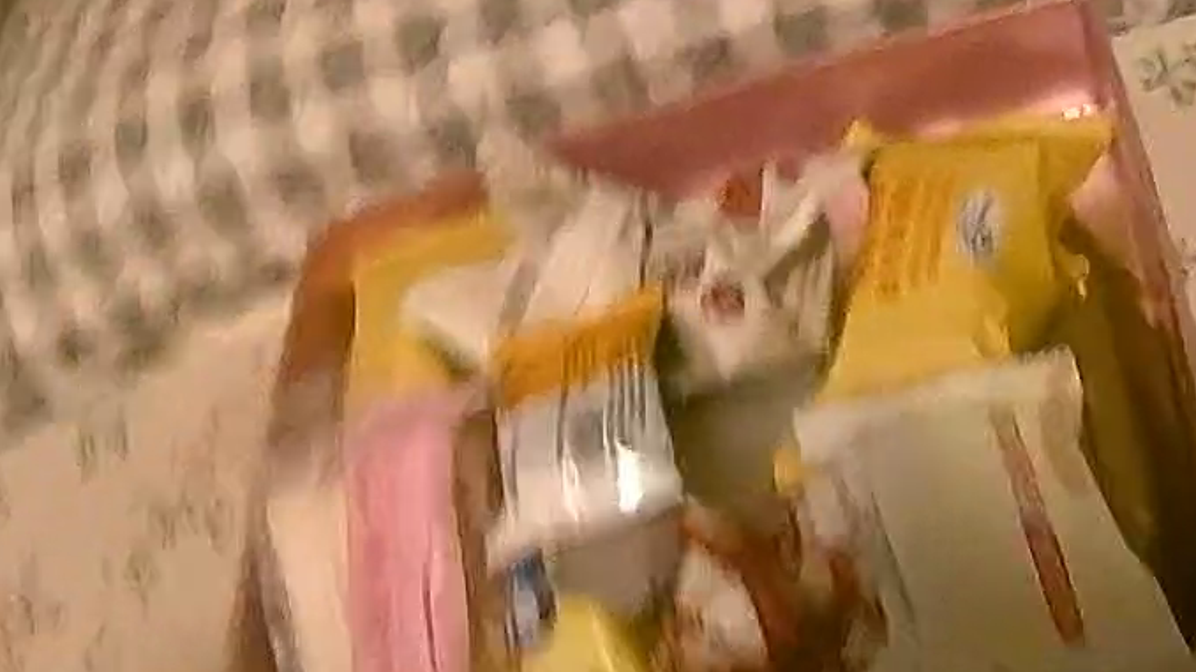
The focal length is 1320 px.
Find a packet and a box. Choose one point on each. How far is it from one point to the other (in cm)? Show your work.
Packet: pixel (958, 272), depth ≈ 29.6 cm
Box: pixel (1038, 57), depth ≈ 34.6 cm
Gap across the image ≈ 8.0 cm
Depth gap = 34.6 − 29.6 = 5.0 cm
Total distance = √(gap across the image² + depth gap²) = √(8.0² + 5.0²) = 9.4 cm
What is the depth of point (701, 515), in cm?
28.9
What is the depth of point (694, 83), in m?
0.398
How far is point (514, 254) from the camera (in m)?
0.340
